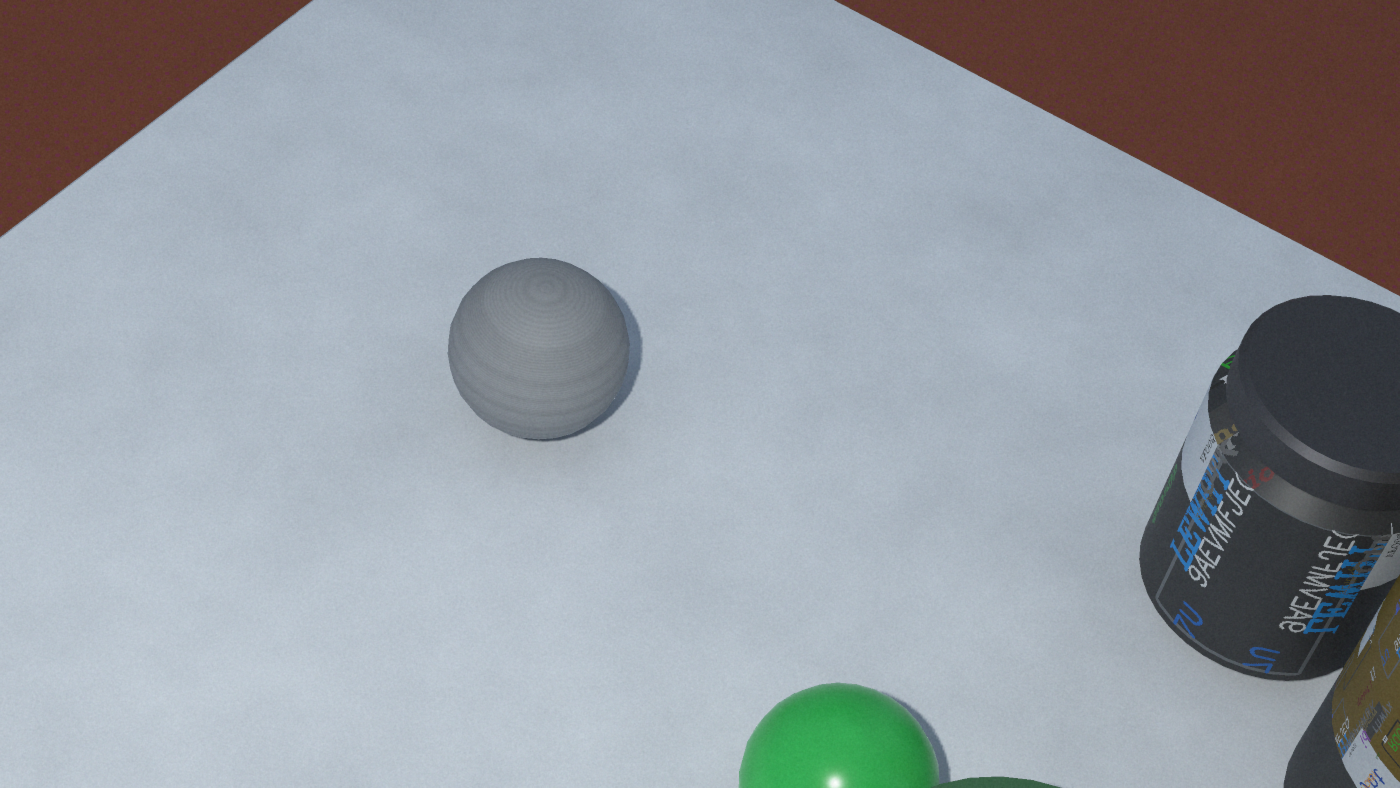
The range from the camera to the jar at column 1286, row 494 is 60 centimeters.
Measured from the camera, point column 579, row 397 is 65 centimeters away.
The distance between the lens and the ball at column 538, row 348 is 64 centimeters.
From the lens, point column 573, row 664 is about 63 centimeters away.
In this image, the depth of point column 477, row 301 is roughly 65 centimeters.
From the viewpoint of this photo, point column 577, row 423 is 66 centimeters away.
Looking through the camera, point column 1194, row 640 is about 65 centimeters away.
